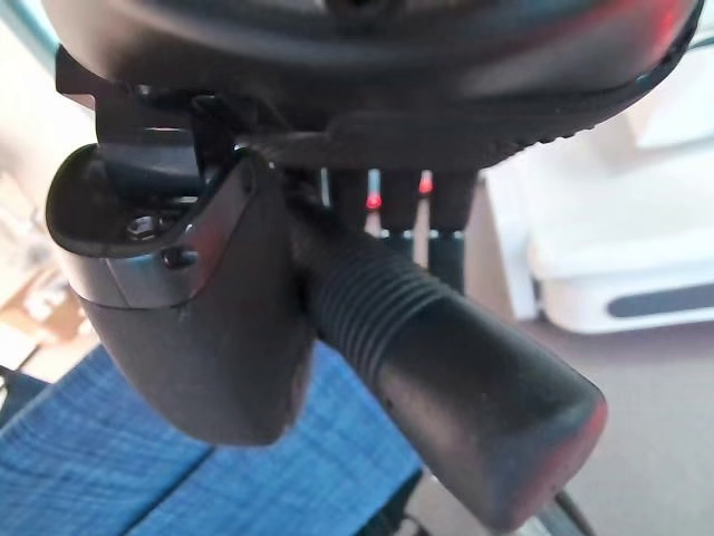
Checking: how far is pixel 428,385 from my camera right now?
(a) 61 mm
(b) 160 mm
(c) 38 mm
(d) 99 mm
a
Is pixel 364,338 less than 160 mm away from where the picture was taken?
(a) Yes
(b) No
a
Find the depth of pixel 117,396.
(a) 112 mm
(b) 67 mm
a
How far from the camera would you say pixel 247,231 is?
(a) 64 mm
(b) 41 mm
a
